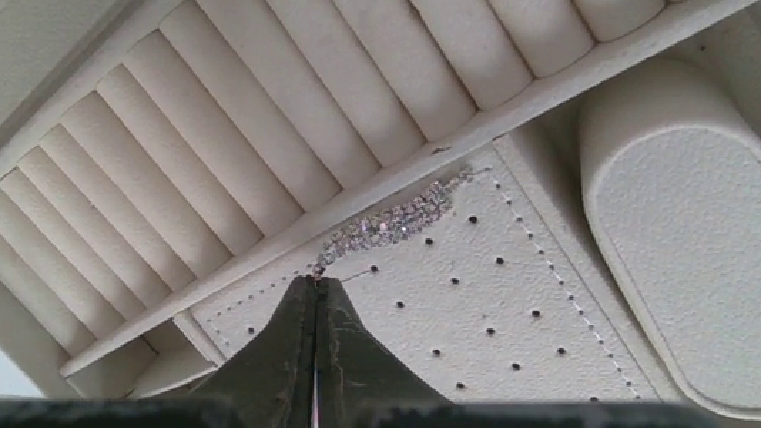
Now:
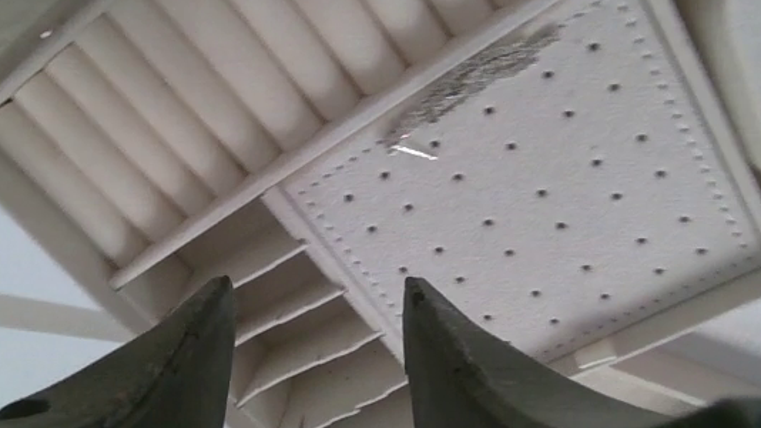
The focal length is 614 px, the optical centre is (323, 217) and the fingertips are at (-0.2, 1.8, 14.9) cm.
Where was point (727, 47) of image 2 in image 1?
[602, 243]
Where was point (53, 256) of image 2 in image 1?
[5, 348]
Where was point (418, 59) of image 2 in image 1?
[310, 208]
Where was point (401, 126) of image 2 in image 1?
[293, 272]
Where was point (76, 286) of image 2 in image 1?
[24, 376]
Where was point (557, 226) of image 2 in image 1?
[456, 386]
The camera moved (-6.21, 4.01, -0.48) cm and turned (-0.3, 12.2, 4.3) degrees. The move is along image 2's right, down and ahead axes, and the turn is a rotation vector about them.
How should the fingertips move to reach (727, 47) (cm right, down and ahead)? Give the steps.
Match in image 1: (602, 243)
Lens distortion: small
Without the rotation = (602, 243) rotated by (0.3, -12.2, -4.3) degrees = (457, 223)
Disparity in x = 457 - 727 = -270 px
Pixels from centre = 457 - 323 = 134 px
Depth = (focal length · move right - pixels from centre · move ahead) / disparity = (614 · (-6.21) - 134 · (-0.48)) / (-270) = (-3812.94 - (-64.32)) / (-270) = -3748.62 / (-270) = 13.9 cm
Right of the camera = (x - centre x) · depth / focal length = (727 - 323) · 13.9 / 614 = 9.1 cm
Down from the camera = (y - centre y) · depth / focal length = (47 - 217) · 13.9 / 614 = -3.8 cm
Offset = (right, down, depth) - fingertips = (9.1, -3.8, 13.9) - (-0.2, 1.8, 14.9) = (9.3, -5.6, -1.0) cm
Between the fingers? no
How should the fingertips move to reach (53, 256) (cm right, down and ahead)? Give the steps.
Match in image 1: (5, 348)
Lens distortion: small
Without the rotation = (5, 348) rotated by (0.3, -12.2, -4.3) degrees = (-171, 396)
Disparity in x = -171 - 53 = -224 px
Pixels from centre = -171 - 323 = -494 px
Depth = (focal length · move right - pixels from centre · move ahead) / disparity = (614 · (-6.21) - (-494) · (-0.48)) / (-224) = (-3812.94 - 237.12) / (-224) = -4050.06 / (-224) = 18.1 cm
Right of the camera = (x - centre x) · depth / focal length = (53 - 323) · 18.1 / 614 = -8.0 cm
Down from the camera = (y - centre y) · depth / focal length = (256 - 217) · 18.1 / 614 = 1.1 cm
Offset = (right, down, depth) - fingertips = (-8.0, 1.1, 18.1) - (-0.2, 1.8, 14.9) = (-7.8, -0.7, 3.2) cm
Between the fingers? no
